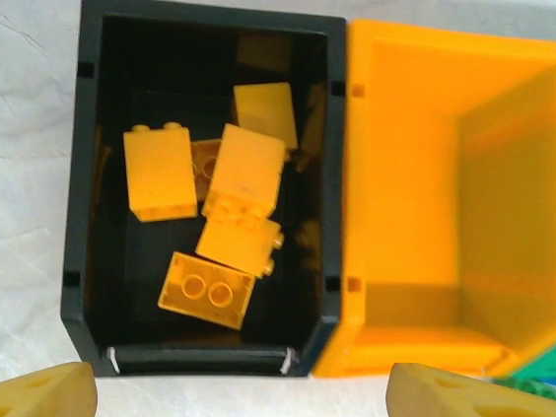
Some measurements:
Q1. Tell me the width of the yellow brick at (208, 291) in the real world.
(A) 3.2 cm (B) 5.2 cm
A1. (A)

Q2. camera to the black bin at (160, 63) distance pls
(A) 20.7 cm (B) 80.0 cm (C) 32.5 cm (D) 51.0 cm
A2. (A)

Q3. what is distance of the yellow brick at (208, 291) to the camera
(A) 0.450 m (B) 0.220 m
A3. (B)

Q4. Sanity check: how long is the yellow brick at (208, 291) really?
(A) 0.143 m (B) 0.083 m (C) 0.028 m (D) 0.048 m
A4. (D)

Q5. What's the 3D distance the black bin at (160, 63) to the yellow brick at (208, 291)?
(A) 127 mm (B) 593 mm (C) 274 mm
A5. (A)

